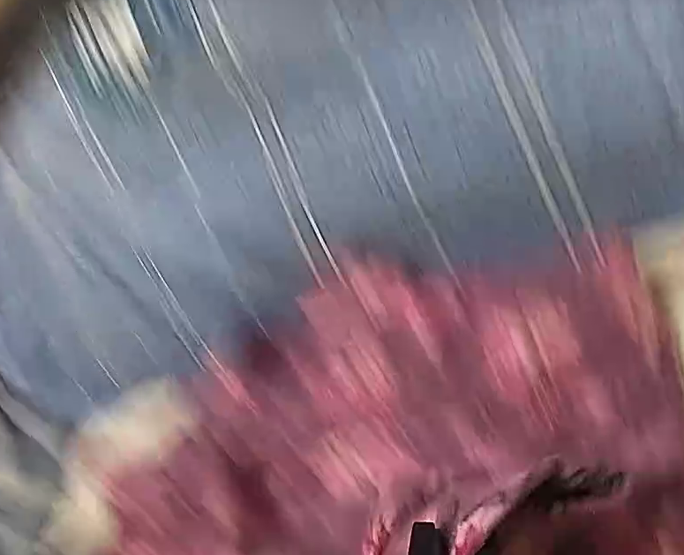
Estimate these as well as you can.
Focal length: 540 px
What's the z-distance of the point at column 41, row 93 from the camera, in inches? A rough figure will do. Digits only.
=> 16
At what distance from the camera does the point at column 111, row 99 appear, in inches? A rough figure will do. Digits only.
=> 15
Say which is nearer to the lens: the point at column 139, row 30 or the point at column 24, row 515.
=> point at column 139, row 30
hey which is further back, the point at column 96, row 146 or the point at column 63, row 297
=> point at column 63, row 297
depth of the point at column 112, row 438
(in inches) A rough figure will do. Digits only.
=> 20
